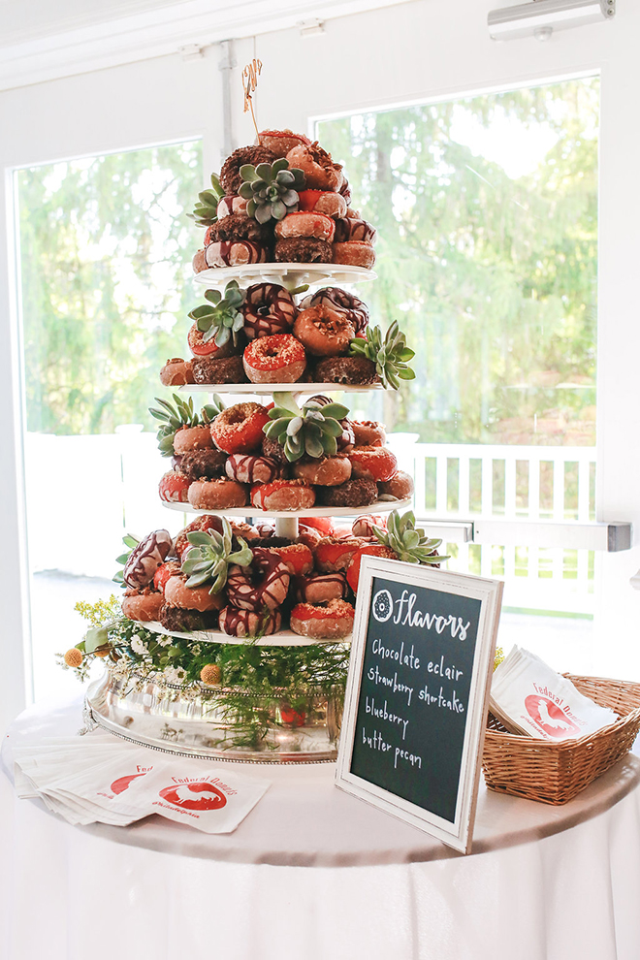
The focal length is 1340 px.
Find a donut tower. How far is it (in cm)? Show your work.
Pixel: (272, 420)
Opposite edges: (229, 754), (297, 134)
Size in the image = √((297 - 229)² + (754 - 134)²) = 624 px
True size ≈ 82.7 cm
Depth = focal length × true size / size in the image = 1340 × 82.7 / 624 = 177.6 cm
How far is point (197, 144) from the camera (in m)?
2.69
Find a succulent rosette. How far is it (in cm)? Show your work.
Pixel: (271, 189)
Opposite edges: (246, 200), (304, 175)
Size in the image = √((304 - 246)² + (200 - 175)²) = 63 px
True size ≈ 8.2 cm
Depth = focal length × true size / size in the image = 1340 × 8.2 / 63 = 174.4 cm
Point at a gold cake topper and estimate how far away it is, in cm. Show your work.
Pixel: (251, 87)
Opposite edges: (253, 58), (258, 142)
Size in the image = √((258 - 253)² + (142 - 58)²) = 84 px
True size ≈ 11.7 cm
Depth = focal length × true size / size in the image = 1340 × 11.7 / 84 = 186.6 cm
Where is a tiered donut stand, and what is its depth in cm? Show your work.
Pixel: (202, 714)
Opposite edges: (209, 756), (310, 264)
Size in the image = √((310 - 209)² + (756 - 264)²) = 502 px
True size ≈ 65.5 cm
Depth = focal length × true size / size in the image = 1340 × 65.5 / 502 = 174.8 cm
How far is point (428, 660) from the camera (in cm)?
154.7
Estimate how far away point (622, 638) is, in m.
2.33
